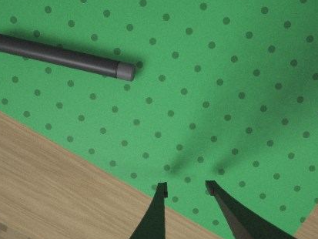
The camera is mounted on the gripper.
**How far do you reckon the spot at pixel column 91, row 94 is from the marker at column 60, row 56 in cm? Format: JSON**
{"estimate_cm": 3.4}

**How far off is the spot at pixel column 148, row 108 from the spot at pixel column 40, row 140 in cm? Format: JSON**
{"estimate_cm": 9.2}

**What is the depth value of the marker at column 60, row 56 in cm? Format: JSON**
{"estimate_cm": 15.1}

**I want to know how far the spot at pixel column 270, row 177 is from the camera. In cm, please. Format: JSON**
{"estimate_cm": 16.7}

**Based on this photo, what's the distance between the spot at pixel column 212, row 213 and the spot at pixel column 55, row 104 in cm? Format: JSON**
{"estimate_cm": 15.4}

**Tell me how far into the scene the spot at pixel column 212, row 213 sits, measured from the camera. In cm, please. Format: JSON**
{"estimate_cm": 17.3}

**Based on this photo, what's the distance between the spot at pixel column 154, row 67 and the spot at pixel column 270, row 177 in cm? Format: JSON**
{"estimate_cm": 12.6}

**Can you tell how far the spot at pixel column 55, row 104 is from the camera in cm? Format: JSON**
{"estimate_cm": 16.8}

